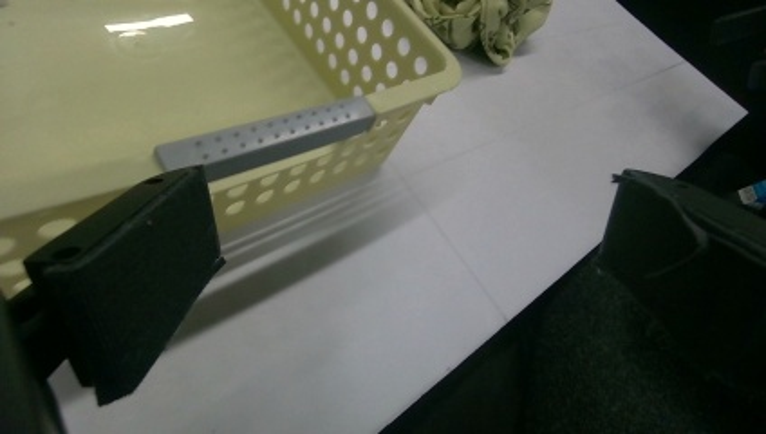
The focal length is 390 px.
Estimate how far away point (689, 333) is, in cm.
7.0
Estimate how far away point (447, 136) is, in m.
0.286
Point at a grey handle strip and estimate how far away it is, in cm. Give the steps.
Position in the image: (252, 145)
Edge pixels: (164, 168), (373, 116)
Apparent size = √((373 − 164)² + (168 − 116)²) = 215 px
Physical size ≈ 7.4 cm
Distance = focal length × physical size / apparent size = 390 × 7.4 / 215 = 13.4 cm
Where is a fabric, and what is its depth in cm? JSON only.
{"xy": [495, 22], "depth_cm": 31.7}
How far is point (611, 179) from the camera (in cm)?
33.7
